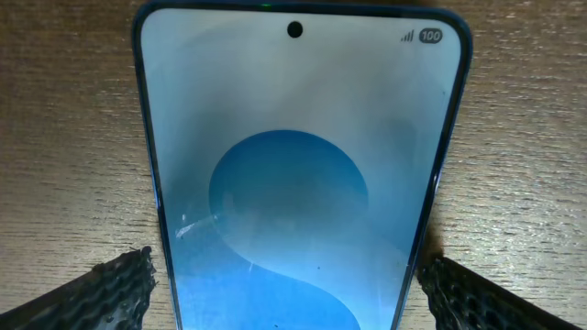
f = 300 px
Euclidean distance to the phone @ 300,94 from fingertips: 5.6cm.
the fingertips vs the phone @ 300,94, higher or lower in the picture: Lower.
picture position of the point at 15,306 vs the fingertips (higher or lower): Lower.
